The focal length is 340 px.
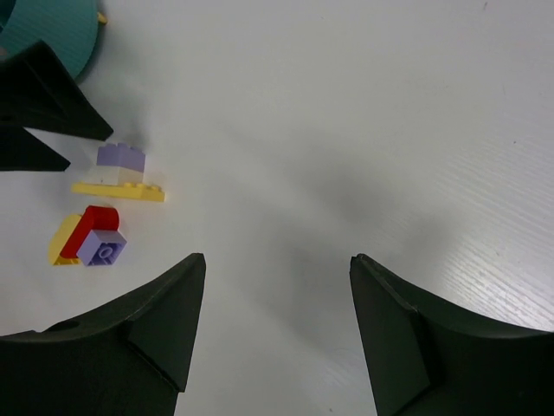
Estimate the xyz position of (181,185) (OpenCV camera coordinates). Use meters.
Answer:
(-0.099, -0.026, 0.330)

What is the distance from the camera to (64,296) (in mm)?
378

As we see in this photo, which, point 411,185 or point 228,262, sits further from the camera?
point 228,262

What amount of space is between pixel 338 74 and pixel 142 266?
25.8cm

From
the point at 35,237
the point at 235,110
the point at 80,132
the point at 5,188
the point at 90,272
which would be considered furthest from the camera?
the point at 5,188

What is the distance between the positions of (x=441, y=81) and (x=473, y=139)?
5.0cm

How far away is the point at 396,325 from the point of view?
92 millimetres

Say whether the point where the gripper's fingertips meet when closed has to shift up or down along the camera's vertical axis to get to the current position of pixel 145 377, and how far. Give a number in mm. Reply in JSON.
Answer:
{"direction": "down", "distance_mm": 19}

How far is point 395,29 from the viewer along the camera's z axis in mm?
266

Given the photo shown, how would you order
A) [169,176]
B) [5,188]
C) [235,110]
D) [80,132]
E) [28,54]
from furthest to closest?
1. [5,188]
2. [169,176]
3. [235,110]
4. [80,132]
5. [28,54]

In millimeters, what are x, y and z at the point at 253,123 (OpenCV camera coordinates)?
(-27, -80, 306)

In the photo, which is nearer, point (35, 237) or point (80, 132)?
point (80, 132)

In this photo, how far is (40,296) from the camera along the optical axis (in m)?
0.393

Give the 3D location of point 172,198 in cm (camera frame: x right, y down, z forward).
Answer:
(-10.8, -1.3, 33.3)

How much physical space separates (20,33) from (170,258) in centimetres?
25.2

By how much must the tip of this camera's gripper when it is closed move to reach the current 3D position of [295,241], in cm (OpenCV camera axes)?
(1.3, 0.2, 13.2)

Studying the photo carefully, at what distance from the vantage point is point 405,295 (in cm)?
9.4

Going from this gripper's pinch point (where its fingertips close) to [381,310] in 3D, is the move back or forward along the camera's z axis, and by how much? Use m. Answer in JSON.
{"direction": "back", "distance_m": 0.044}

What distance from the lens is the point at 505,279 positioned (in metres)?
0.222

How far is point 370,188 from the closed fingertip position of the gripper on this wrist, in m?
0.138

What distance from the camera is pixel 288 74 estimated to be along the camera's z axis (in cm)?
29.7

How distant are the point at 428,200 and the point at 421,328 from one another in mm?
187

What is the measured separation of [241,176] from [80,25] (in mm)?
246

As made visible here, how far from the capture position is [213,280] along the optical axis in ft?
1.005

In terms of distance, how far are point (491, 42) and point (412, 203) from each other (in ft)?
0.412

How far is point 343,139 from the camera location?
273 mm

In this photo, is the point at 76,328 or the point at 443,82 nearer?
the point at 76,328
